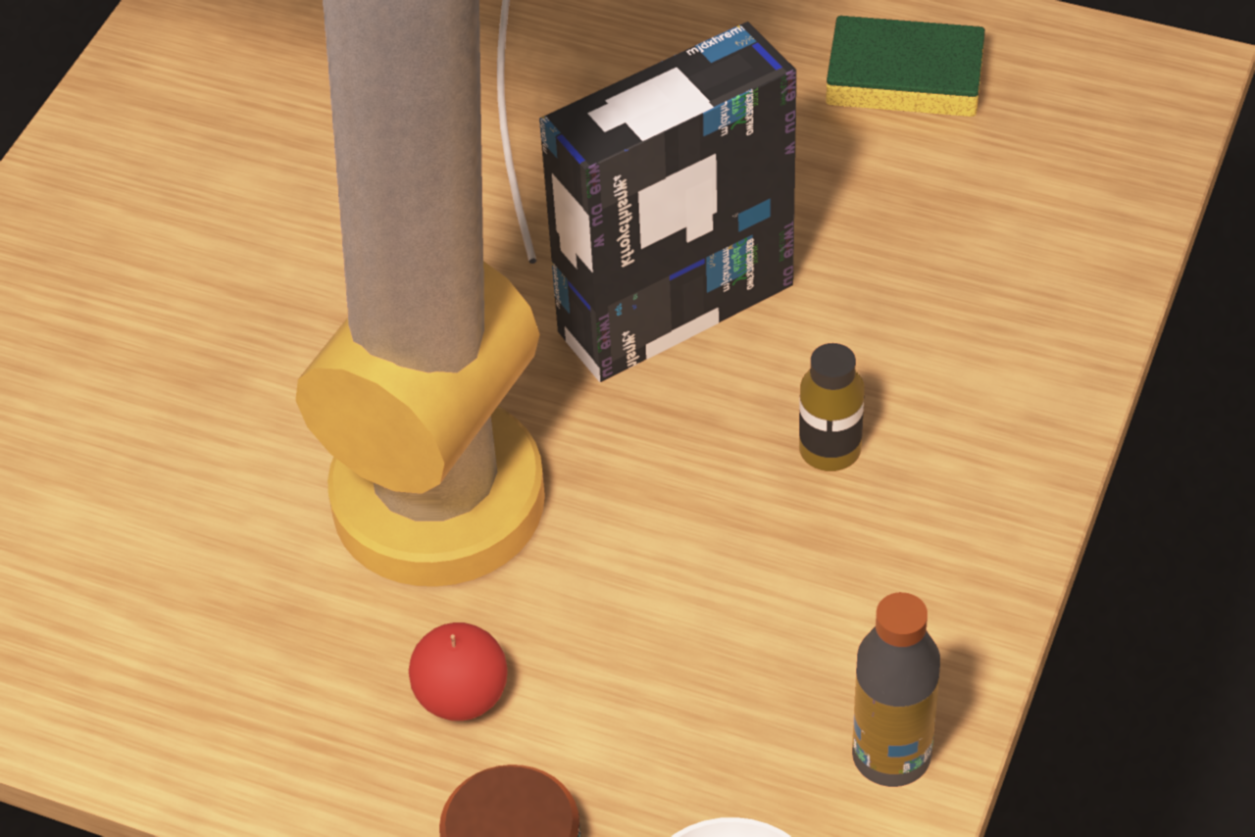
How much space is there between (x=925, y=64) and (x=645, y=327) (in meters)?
0.341

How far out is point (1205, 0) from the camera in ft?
10.059

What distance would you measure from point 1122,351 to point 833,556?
0.273 metres

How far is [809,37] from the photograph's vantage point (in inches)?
82.45

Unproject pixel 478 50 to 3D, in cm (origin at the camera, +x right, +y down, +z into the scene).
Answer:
(-8.2, -20.3, 147.6)

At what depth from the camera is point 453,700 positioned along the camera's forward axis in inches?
65.51

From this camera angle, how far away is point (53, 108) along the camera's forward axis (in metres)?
2.075

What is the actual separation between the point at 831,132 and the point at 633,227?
0.992 ft

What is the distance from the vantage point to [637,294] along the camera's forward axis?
1.831 m

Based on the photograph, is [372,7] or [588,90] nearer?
[372,7]

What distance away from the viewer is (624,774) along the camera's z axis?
65.82 inches

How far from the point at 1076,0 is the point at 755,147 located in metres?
1.382

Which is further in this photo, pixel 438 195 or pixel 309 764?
pixel 309 764

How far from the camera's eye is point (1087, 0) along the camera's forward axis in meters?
3.073

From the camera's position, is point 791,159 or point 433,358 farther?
point 791,159

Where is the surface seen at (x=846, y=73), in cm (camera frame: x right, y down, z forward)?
(16.6, -26.2, 202.8)

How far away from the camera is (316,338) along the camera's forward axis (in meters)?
1.913

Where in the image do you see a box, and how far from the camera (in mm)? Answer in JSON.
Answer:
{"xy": [672, 199], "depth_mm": 1783}
